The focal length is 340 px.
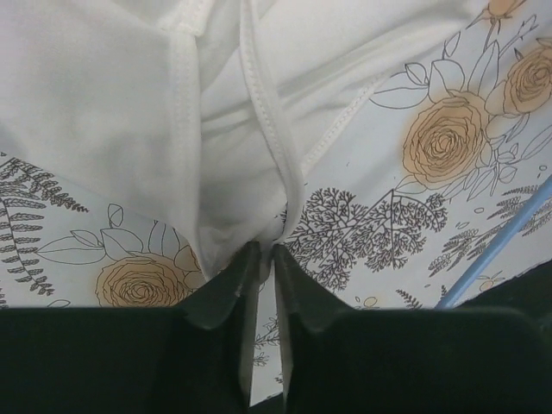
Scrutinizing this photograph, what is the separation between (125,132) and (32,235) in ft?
0.193

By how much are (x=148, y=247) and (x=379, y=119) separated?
107 mm

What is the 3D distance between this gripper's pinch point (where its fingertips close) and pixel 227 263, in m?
0.018

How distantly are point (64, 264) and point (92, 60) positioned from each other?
0.083m

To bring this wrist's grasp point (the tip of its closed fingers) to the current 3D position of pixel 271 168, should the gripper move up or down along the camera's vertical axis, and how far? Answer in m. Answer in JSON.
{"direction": "up", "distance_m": 0.034}

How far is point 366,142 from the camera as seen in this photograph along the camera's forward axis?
13.6cm

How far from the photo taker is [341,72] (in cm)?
11.9

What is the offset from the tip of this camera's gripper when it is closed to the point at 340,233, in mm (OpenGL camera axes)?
(34, 7, -7)

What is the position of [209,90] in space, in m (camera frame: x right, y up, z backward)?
(-0.020, 0.040, -0.112)

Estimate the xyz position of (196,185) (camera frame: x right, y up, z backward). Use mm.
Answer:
(-27, 9, -124)

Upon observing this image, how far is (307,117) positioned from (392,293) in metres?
0.111

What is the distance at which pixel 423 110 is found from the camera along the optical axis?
134mm

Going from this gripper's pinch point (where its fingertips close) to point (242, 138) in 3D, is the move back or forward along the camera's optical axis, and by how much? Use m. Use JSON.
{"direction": "back", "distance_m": 0.025}

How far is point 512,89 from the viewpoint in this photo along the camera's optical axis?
0.137 meters

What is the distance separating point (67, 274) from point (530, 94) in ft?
0.682

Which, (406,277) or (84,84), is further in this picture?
(406,277)

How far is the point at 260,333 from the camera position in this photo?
0.587 ft

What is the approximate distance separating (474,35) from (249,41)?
8.5 cm

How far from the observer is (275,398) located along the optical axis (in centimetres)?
21.1

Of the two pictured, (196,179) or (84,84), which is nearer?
(84,84)

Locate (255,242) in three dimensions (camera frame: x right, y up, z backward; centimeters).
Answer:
(-0.6, -1.4, -14.2)

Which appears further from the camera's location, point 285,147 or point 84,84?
point 285,147

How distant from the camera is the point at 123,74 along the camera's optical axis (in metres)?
0.104

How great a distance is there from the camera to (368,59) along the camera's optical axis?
119mm

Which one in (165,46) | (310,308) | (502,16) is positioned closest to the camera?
(310,308)

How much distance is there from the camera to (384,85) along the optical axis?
4.97 inches

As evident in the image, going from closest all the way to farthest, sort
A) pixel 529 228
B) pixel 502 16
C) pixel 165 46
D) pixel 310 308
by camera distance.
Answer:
pixel 310 308, pixel 165 46, pixel 502 16, pixel 529 228
